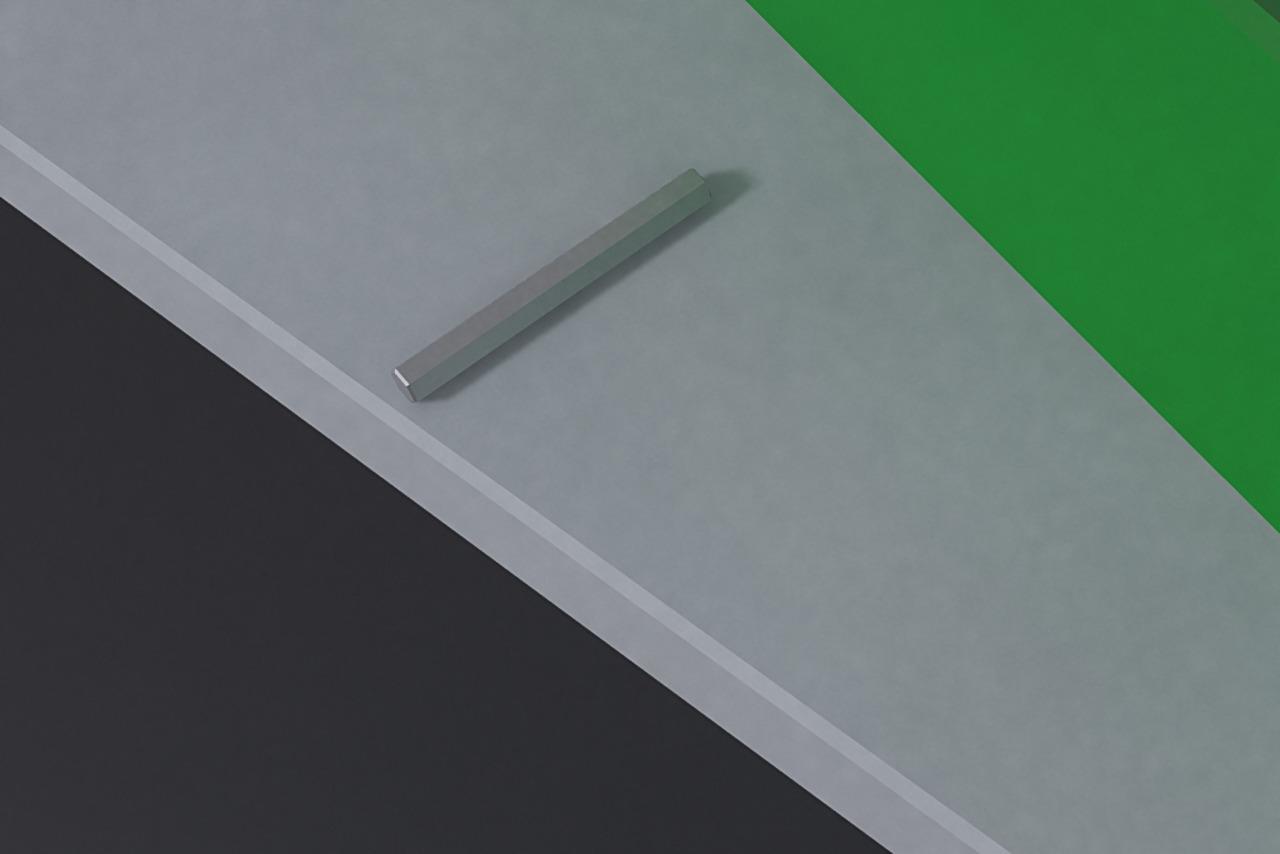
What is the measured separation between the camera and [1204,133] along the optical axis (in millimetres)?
223

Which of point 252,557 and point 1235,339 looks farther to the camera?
point 252,557

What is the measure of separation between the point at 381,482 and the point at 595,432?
2.653 feet

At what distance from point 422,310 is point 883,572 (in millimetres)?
81

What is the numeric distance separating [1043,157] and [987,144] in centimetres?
1.2

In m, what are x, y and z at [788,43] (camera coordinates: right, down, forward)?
(0.025, -0.064, 0.300)

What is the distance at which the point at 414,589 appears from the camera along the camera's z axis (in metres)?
1.03

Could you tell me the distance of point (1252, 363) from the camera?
24.2cm

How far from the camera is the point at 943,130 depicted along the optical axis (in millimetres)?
274

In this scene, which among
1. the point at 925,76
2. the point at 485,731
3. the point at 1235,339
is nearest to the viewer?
the point at 1235,339

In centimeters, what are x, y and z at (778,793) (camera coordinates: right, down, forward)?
(7.6, 20.0, 97.9)

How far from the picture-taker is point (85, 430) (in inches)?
42.38

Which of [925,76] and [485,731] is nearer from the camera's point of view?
[925,76]

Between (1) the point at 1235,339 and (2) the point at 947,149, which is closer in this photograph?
(1) the point at 1235,339

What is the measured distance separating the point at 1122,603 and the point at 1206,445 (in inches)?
1.09

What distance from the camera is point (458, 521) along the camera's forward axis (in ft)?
0.94

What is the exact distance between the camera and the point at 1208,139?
22.3cm

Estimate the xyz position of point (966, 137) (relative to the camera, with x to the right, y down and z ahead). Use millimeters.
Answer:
(49, -44, 270)

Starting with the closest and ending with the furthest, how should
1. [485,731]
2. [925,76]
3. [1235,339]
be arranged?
[1235,339], [925,76], [485,731]

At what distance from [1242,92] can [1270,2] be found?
0.10 m

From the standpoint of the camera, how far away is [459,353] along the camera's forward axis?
26.7 cm

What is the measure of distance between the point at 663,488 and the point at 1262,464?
85 mm

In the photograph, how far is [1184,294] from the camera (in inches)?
9.69
